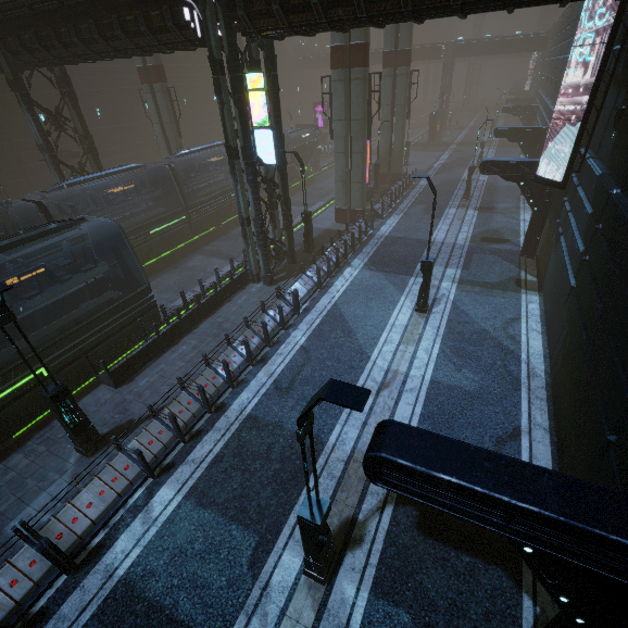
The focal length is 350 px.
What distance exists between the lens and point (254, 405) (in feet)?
37.6

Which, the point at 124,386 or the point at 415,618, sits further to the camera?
the point at 124,386

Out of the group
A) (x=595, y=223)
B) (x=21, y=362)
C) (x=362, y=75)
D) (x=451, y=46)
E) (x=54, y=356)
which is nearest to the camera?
(x=595, y=223)

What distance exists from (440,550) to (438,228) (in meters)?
19.8

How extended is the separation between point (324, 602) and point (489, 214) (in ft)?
83.0

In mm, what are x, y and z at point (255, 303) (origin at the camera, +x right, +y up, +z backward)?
(-2797, 487, -16774)

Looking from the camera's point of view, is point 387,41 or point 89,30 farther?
point 387,41

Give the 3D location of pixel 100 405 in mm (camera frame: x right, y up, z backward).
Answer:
(-7272, -3134, -11915)

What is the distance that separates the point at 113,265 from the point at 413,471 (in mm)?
13410

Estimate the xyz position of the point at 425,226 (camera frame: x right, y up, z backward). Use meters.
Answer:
(7.61, 5.97, -23.71)

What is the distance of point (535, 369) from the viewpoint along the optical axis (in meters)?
12.0

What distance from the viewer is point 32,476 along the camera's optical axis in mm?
9858

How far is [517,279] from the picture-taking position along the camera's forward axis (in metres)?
17.1

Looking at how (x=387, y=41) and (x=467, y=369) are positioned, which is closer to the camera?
(x=467, y=369)

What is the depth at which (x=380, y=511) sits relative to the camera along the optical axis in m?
8.42

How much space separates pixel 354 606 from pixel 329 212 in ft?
81.2

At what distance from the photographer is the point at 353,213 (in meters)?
24.1

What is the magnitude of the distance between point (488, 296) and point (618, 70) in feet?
28.5

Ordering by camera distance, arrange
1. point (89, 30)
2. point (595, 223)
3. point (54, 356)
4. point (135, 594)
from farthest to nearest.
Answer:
1. point (89, 30)
2. point (54, 356)
3. point (595, 223)
4. point (135, 594)

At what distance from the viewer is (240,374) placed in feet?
41.5

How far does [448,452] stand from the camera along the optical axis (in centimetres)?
418

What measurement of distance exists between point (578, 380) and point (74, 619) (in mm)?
12255

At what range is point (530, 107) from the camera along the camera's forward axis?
38.3 meters
